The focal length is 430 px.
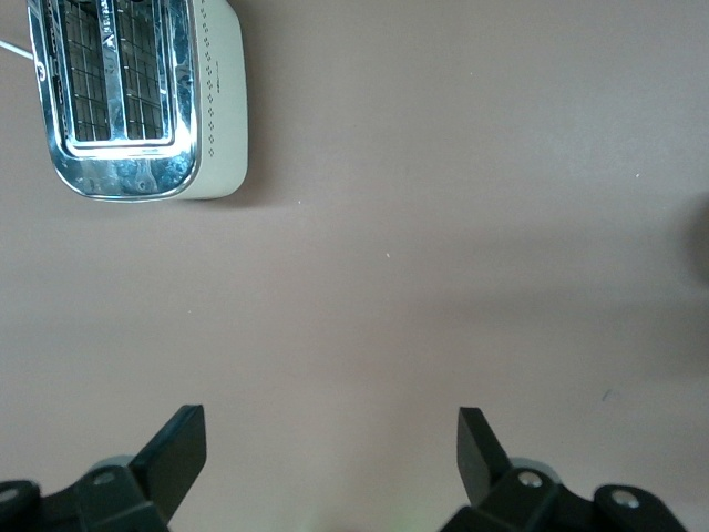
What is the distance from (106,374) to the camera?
0.647 m

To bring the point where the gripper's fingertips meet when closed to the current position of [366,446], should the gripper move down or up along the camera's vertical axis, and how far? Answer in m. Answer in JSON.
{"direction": "down", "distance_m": 0.203}

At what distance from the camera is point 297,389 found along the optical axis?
63.7cm

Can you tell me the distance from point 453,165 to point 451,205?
0.172 feet

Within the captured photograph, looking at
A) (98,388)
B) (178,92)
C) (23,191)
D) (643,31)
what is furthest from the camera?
(98,388)

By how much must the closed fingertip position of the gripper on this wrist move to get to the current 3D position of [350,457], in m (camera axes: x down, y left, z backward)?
(0.222, 0.001, -0.488)

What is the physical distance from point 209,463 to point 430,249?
0.473 m

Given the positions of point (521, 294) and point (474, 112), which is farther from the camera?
point (521, 294)

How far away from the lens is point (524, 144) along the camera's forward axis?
55.9 centimetres

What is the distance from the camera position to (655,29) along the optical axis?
0.528m

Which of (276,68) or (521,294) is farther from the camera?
(521,294)

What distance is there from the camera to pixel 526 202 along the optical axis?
0.572 metres

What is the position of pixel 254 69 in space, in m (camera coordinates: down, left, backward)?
(-0.264, 0.136, -0.559)

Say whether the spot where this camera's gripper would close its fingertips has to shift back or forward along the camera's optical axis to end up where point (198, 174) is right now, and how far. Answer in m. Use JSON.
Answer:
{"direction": "forward", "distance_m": 0.267}

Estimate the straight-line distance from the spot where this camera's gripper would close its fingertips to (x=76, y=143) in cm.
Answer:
41.1

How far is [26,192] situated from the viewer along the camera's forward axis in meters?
0.603

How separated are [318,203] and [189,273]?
8.31 inches

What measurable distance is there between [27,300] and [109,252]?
15.3 centimetres

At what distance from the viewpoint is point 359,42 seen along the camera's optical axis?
547mm

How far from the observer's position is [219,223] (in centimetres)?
59.8

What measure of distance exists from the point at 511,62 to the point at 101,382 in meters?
0.739

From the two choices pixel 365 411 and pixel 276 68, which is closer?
pixel 276 68

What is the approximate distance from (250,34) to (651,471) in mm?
837

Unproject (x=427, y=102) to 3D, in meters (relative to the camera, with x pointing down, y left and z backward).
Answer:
(-0.219, -0.090, -0.556)

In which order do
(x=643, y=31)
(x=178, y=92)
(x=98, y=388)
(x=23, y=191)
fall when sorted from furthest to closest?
1. (x=98, y=388)
2. (x=23, y=191)
3. (x=643, y=31)
4. (x=178, y=92)

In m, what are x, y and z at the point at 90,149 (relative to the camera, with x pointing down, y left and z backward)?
(-0.119, 0.262, -0.416)

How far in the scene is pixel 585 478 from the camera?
0.639 m
